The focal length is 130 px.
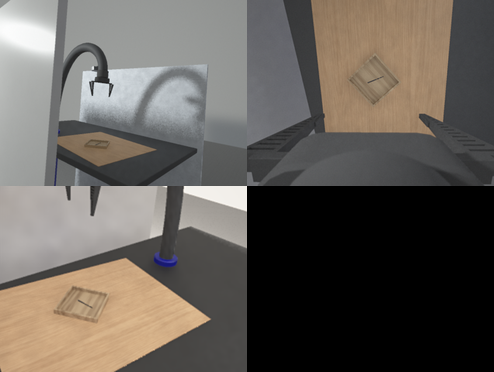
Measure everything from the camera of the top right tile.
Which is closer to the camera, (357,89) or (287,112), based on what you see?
(357,89)

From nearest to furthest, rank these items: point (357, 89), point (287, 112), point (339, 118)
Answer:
1. point (357, 89)
2. point (339, 118)
3. point (287, 112)

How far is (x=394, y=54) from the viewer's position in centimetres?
40.2

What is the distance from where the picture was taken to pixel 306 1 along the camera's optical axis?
376 millimetres

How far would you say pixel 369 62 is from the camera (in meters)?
0.406

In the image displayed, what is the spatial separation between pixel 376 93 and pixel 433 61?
0.203 m

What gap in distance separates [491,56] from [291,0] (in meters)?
0.620

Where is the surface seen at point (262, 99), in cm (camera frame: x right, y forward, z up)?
(-48.5, 59.2, -2.9)

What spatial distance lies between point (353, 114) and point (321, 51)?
8.86 inches

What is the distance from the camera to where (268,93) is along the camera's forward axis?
630 mm

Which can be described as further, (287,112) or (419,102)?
(287,112)

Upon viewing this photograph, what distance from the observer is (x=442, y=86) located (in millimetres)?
420

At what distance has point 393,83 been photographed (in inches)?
16.48

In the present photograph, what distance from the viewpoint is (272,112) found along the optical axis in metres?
0.643

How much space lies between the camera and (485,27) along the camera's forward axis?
38.2 cm

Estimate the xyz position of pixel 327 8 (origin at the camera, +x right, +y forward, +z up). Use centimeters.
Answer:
(-12.4, 37.8, 24.5)

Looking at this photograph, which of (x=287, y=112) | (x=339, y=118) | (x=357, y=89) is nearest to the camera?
(x=357, y=89)

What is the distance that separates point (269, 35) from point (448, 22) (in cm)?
81.4

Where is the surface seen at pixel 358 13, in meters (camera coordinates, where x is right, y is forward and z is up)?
(-0.036, 0.379, 0.230)

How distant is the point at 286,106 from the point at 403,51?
69.7cm

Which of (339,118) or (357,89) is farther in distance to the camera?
(339,118)

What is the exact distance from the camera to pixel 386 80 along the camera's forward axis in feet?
1.367

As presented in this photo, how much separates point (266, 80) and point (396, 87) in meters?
0.614
